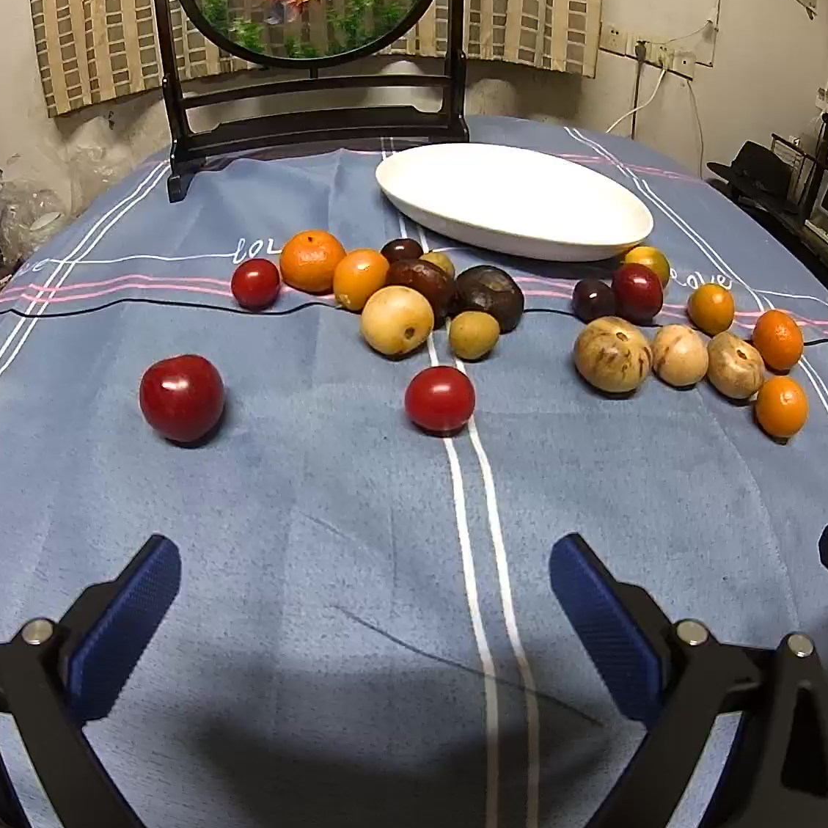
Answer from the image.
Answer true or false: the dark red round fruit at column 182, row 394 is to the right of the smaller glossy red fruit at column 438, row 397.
false
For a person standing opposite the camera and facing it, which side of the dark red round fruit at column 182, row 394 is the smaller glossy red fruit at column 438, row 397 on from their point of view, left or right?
left
